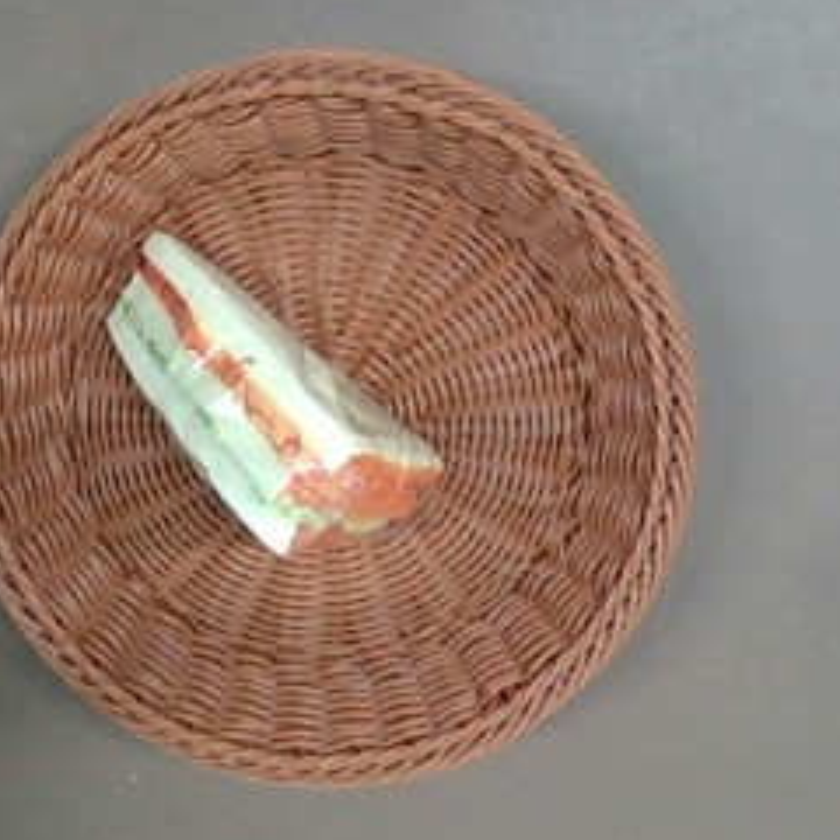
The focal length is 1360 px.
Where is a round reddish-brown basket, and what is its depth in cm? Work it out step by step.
Pixel: (390, 204)
Edges: (325, 54), (325, 782)
Size in pixels = 782 - 54 = 728 px
Physical size ~ 29.2 cm
Distance = focal length * physical size / size in pixels = 1360 * 29.2 / 728 = 54.5 cm
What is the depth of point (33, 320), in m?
0.55
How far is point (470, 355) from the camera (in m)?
0.57
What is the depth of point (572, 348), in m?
0.57
